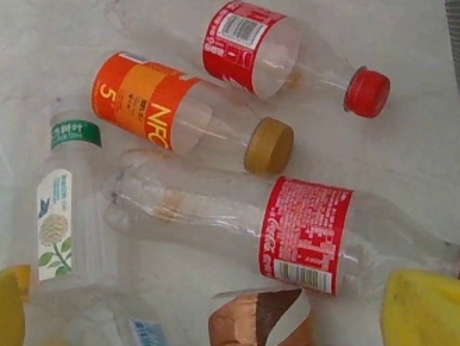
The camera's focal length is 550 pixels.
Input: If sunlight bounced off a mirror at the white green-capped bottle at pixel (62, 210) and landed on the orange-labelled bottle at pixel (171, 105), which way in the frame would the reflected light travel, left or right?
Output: right
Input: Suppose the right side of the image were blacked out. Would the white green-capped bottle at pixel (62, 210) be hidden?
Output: no
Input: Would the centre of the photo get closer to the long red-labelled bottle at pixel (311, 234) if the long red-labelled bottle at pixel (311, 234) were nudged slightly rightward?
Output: no
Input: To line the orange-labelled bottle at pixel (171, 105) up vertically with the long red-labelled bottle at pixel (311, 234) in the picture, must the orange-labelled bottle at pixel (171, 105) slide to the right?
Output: yes
